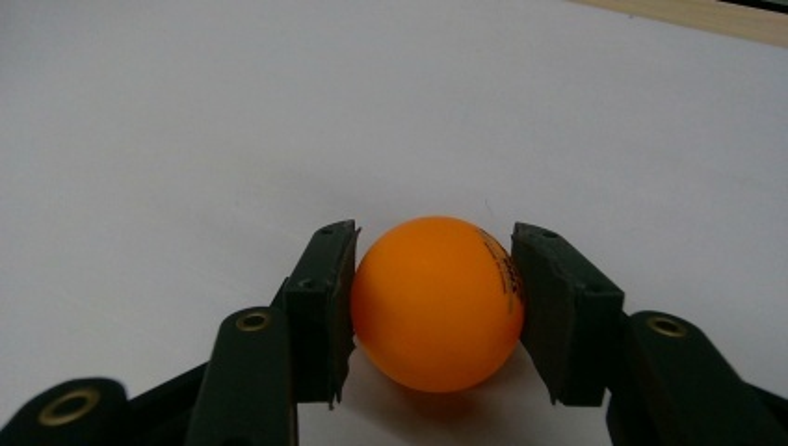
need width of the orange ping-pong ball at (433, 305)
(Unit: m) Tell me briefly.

About 0.032 m.

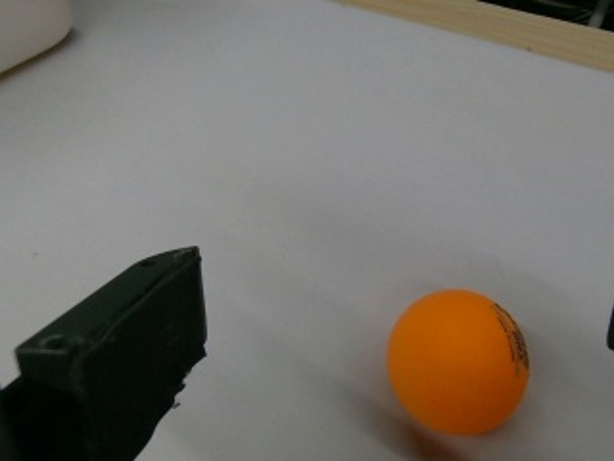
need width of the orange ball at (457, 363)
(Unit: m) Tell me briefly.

About 0.039 m.

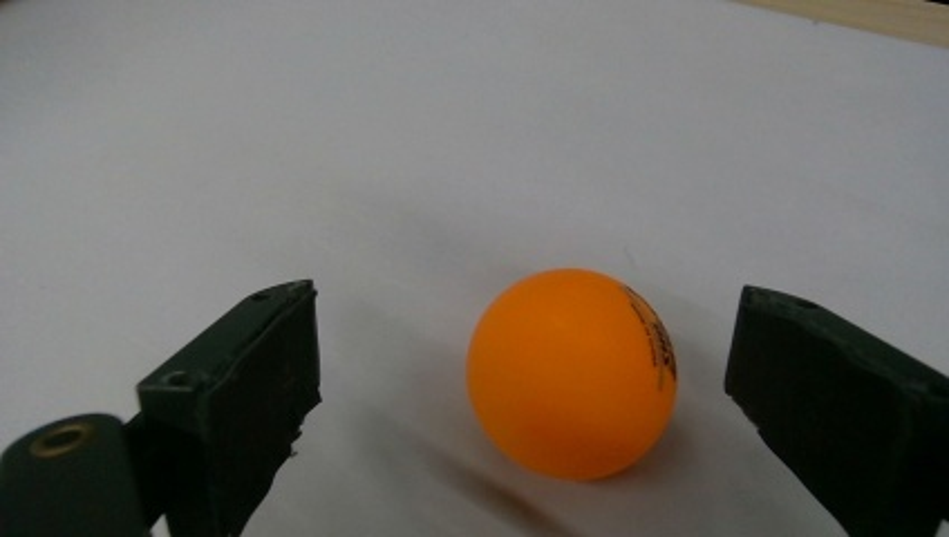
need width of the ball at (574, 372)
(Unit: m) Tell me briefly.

About 0.039 m.

